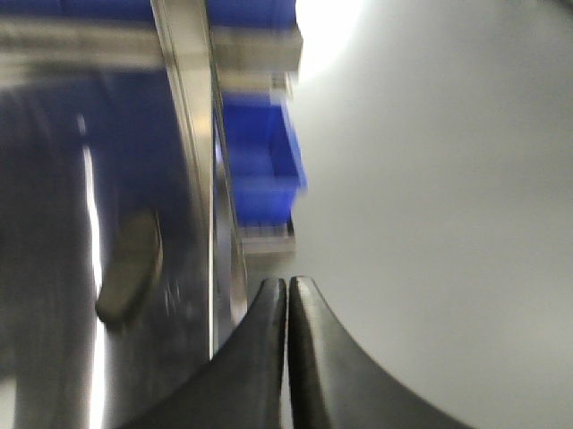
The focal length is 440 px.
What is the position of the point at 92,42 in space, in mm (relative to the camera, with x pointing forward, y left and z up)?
(630, 273, 225)

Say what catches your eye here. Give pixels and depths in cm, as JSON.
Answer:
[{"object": "grey floor", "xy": [430, 224], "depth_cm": 156.2}]

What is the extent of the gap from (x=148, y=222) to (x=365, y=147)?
1.50 meters

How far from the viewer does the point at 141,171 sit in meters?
0.49

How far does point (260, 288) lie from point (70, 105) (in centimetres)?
54.2

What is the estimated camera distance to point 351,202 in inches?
63.32

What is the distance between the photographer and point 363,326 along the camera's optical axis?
4.232 ft

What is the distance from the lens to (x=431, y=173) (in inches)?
67.66

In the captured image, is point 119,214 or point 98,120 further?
point 98,120

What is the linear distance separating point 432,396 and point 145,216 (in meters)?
1.05

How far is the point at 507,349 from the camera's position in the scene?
50.23 inches

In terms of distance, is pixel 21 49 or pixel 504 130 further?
pixel 504 130

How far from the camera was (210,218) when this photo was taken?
1.287 ft

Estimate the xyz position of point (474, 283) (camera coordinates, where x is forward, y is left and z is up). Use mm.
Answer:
(1404, -594, -261)

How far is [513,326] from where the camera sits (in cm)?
132.4

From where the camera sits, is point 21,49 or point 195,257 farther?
point 21,49

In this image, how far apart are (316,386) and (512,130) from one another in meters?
2.18

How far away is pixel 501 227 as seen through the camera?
5.192 ft
